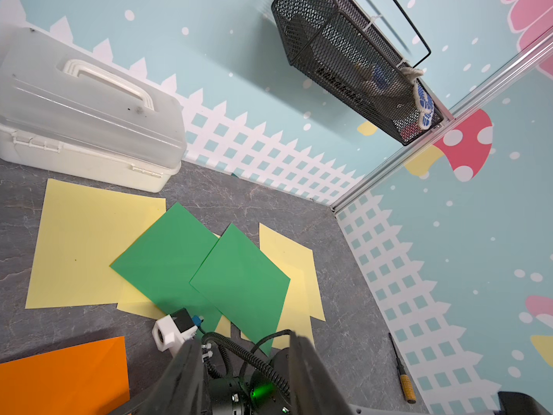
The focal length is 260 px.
> distance camera the point at (317, 80)
(Unit: metres) Round it. Format: JSON
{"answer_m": 0.41}
> Of the point at (72, 288) and the point at (517, 246), which is a longer way from the camera? Format: JSON
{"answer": "point at (517, 246)"}
> does the camera sit more than 1 meter from the point at (447, 346)
Format: JSON
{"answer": false}
